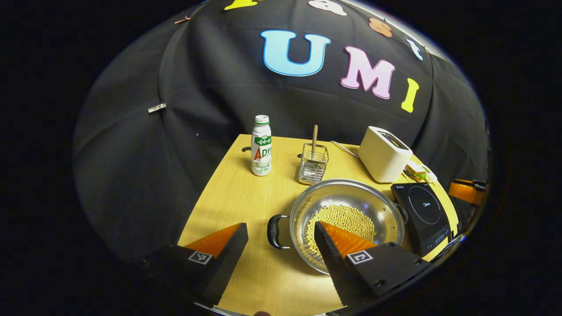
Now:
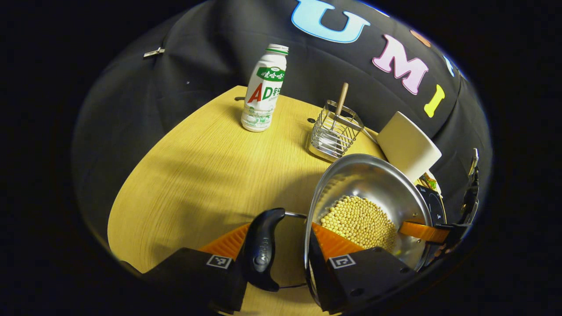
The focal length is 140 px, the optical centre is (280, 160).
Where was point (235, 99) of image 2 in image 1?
[242, 150]
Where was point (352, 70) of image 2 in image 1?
[326, 98]
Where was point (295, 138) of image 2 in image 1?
[289, 174]
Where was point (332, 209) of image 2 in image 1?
[316, 214]
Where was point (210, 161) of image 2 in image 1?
[241, 199]
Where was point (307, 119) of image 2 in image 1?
[297, 155]
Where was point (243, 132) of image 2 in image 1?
[255, 178]
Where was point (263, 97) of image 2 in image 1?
[262, 156]
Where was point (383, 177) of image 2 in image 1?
[349, 189]
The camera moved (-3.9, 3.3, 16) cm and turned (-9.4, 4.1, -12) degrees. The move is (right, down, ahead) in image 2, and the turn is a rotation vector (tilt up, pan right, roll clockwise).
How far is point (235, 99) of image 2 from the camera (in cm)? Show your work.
In image 1: (242, 150)
Lens distortion: too large to triangulate
Estimated depth ~ 37.2 cm
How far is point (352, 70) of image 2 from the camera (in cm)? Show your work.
In image 1: (326, 98)
Lens distortion: too large to triangulate
Estimated depth ~ 41.4 cm
